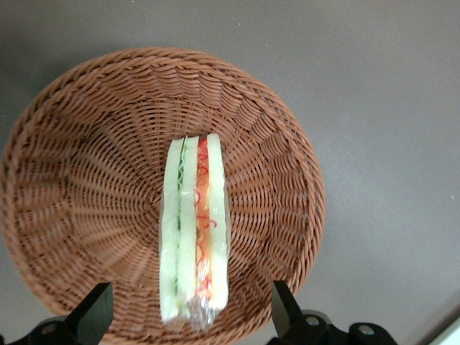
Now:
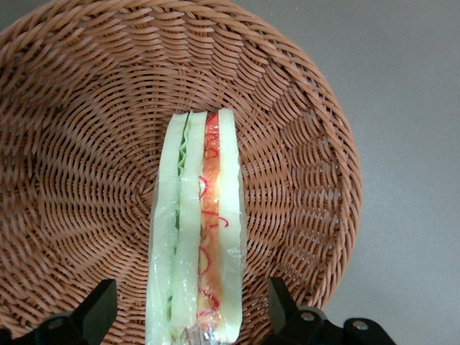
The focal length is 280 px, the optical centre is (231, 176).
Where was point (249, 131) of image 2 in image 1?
[234, 148]
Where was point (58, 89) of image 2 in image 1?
[82, 125]
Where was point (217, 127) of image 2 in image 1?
[206, 149]
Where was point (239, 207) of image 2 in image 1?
[225, 211]
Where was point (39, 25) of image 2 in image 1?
[69, 84]
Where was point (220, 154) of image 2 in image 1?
[209, 171]
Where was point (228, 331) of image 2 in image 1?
[218, 301]
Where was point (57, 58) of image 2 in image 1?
[81, 104]
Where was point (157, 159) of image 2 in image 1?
[162, 175]
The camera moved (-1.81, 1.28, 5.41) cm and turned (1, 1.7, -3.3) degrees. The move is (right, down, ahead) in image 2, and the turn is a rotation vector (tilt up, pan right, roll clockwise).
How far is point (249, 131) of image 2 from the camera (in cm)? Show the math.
Match in image 1: (234, 148)
Lens distortion: small
Corrected for the turn = (234, 148) rotated by (-1, -1.7, 3.3) degrees = (227, 153)
Parallax in x = 227 - 249 = -22 px
Pixels from centre = 227 - 231 = -4 px
Depth = (focal length × move right - pixels from centre × move ahead) / parallax = (280 × (-1.81) - (-4) × 5.41) / (-22) = (-506.8 - (-21.64)) / (-22) = -485.16 / (-22) = 22.1 cm
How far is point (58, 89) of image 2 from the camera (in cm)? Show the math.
Match in image 1: (82, 125)
Lens distortion: small
Corrected for the turn = (82, 125) rotated by (-1, -1.7, 3.3) degrees = (75, 120)
Parallax in y = 120 - 89 = 31 px
Pixels from centre = 120 - 176 = -56 px
Depth = (focal length × move down - pixels from centre × move ahead) / parallax = (280 × 1.28 - (-56) × 5.41) / 31 = (358.4 - (-302.96)) / 31 = 661.36 / 31 = 21.3 cm
